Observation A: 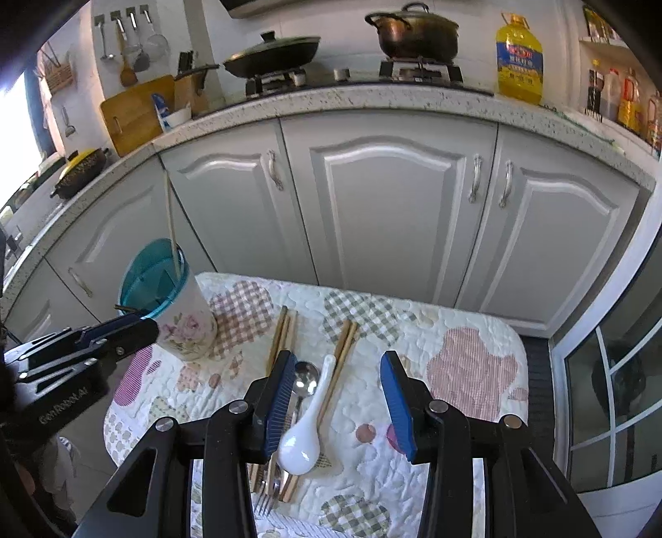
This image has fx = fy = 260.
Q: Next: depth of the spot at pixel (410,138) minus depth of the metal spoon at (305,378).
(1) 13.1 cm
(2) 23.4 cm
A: 1
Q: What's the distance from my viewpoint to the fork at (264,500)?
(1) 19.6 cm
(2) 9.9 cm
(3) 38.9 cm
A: 1
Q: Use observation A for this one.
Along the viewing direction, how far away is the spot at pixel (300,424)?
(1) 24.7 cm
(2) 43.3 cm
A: 1
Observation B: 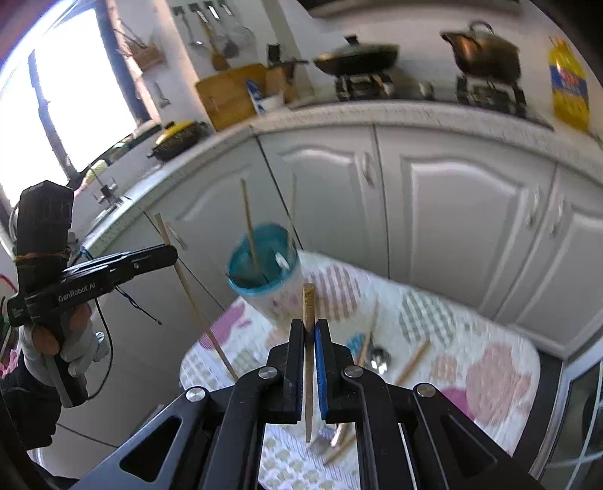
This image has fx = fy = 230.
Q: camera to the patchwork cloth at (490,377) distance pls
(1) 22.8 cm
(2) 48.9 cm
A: 1
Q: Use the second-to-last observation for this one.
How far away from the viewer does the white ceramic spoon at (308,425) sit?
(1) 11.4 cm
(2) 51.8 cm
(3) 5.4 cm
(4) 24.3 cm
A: 4
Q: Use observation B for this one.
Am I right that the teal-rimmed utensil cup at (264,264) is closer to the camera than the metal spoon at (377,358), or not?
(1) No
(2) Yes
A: 1
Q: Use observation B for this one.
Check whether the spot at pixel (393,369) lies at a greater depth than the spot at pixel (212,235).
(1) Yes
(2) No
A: 2
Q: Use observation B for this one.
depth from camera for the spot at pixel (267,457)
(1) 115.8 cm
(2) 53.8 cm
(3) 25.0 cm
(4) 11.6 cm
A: 3
